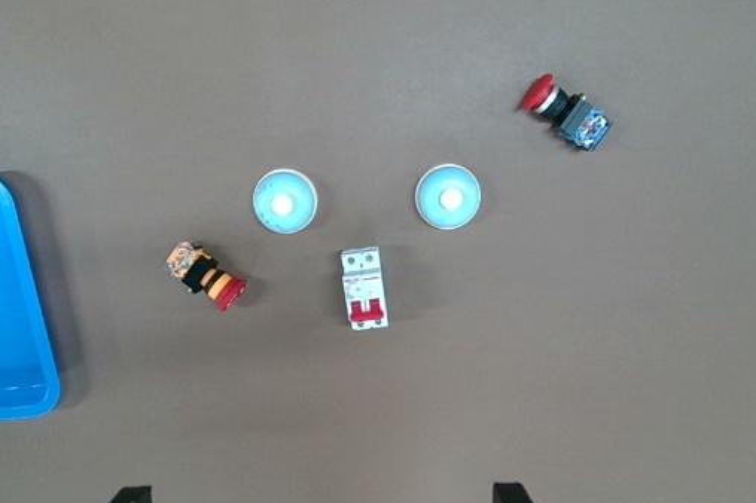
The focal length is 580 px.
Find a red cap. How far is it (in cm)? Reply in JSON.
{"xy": [543, 85], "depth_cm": 52.2}
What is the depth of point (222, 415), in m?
0.645
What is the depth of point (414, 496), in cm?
66.0
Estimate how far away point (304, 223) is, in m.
0.567
